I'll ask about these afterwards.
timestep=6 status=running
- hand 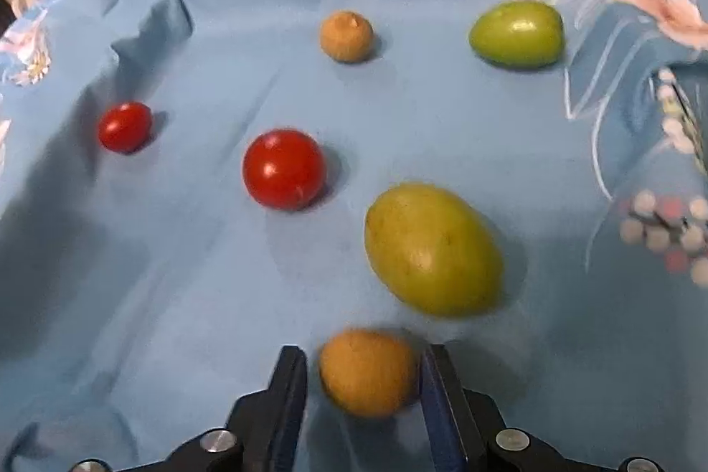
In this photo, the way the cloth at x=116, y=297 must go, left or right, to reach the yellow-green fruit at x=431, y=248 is right.
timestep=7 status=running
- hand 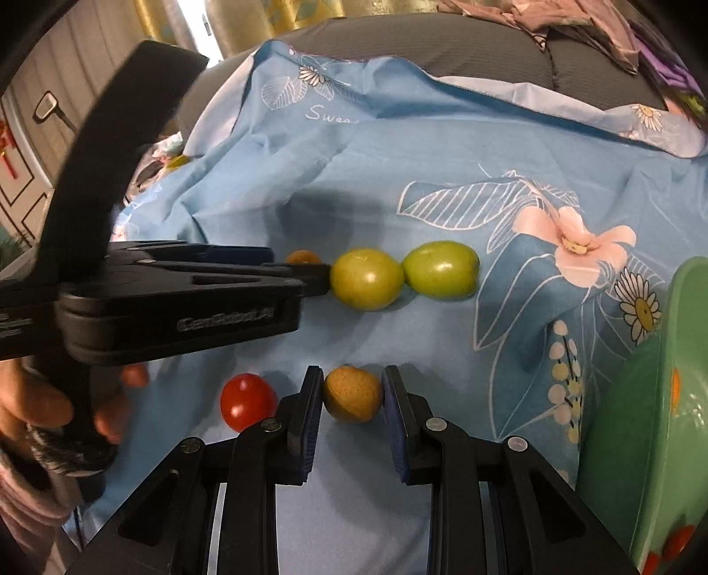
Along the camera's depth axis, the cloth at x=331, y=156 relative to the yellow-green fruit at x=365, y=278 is farther.
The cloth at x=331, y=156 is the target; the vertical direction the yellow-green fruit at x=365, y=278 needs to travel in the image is up.
